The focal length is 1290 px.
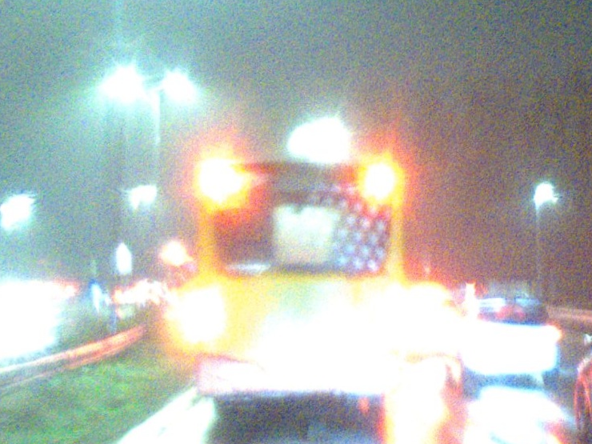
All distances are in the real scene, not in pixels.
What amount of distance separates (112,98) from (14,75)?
45.8ft

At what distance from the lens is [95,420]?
1611 centimetres

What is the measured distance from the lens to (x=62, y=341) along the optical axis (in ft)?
72.3

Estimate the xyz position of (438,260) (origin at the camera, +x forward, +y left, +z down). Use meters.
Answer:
(69.24, -7.64, 1.95)

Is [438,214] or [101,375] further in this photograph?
[438,214]

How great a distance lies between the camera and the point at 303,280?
15.0 meters

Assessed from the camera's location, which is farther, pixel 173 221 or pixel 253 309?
pixel 173 221

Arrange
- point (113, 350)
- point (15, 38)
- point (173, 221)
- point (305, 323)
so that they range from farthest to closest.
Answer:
point (173, 221) → point (113, 350) → point (305, 323) → point (15, 38)

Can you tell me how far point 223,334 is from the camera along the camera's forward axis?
590 inches

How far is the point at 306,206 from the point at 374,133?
54.8m

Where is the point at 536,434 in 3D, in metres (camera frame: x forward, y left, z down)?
(21.00, -3.96, 3.33)

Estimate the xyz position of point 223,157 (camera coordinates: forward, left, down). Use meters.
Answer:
(15.10, 0.83, -0.71)

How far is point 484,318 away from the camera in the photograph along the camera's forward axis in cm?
2125

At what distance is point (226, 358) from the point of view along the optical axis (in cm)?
1499

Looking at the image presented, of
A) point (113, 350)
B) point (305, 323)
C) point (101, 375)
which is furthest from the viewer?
point (113, 350)

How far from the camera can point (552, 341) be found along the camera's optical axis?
69.7 ft

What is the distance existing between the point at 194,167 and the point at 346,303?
2336 mm

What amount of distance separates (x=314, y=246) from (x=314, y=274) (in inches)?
12.0

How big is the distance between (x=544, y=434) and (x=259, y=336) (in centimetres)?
780

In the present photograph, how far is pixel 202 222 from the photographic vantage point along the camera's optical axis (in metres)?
15.1

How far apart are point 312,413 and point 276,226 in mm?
2114

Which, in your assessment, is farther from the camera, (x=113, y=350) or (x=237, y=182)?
(x=113, y=350)

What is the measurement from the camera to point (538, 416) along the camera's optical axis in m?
21.2
